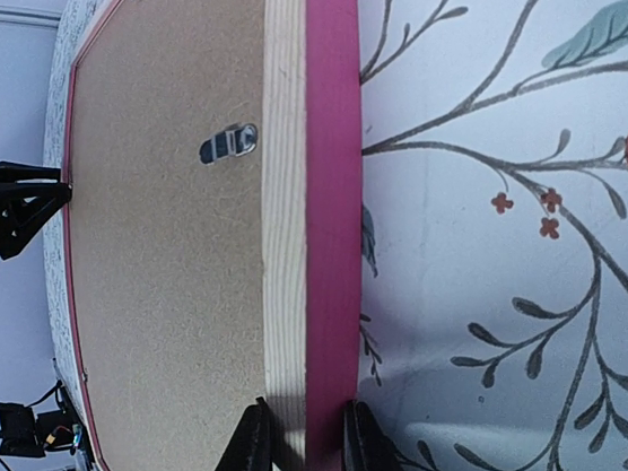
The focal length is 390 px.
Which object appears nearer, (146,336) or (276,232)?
(276,232)

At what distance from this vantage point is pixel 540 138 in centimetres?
6.2

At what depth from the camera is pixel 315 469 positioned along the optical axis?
0.282 ft

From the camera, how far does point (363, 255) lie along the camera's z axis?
0.093m

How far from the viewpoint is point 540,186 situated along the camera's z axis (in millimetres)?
63

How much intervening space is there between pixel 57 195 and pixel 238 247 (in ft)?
0.887

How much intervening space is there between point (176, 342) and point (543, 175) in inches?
6.04

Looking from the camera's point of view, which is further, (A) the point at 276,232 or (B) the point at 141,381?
(B) the point at 141,381

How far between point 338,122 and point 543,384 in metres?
0.071

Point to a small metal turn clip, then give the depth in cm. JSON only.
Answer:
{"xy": [228, 144], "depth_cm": 12.0}

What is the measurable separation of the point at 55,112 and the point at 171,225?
504 mm

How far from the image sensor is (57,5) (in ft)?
1.866

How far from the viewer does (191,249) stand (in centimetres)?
14.5

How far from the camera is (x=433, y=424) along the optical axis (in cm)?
8.1

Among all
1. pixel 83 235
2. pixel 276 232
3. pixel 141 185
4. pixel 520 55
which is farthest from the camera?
pixel 83 235

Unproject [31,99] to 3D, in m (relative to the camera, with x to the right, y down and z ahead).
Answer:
(-0.579, -0.274, 0.608)

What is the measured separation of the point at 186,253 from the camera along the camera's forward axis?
148mm

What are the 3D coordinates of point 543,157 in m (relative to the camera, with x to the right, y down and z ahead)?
(0.043, -0.014, 0.062)
